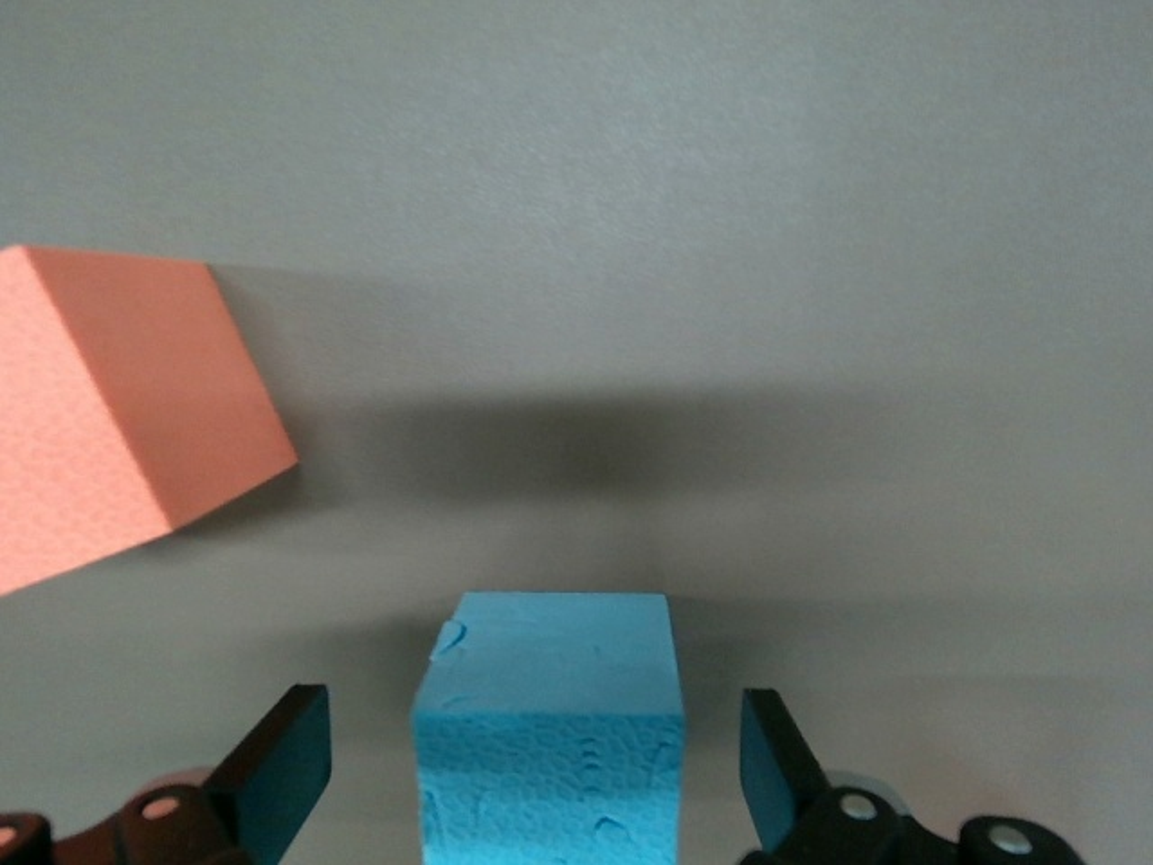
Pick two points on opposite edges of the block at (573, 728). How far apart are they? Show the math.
Real size: about 5.7 cm
Edges: (413, 728), (683, 728)
Size in pixels = 683 - 413 = 270 px
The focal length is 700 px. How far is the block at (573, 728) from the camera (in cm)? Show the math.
Depth = focal length * real size / size in pixels = 700 * 5.7 / 270 = 14.8 cm
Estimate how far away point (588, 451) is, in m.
0.197
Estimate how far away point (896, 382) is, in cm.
19.1
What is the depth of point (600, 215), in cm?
18.3
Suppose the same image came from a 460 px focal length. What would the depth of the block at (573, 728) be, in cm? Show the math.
Depth = focal length * real size / size in pixels = 460 * 5.7 / 270 = 9.7 cm
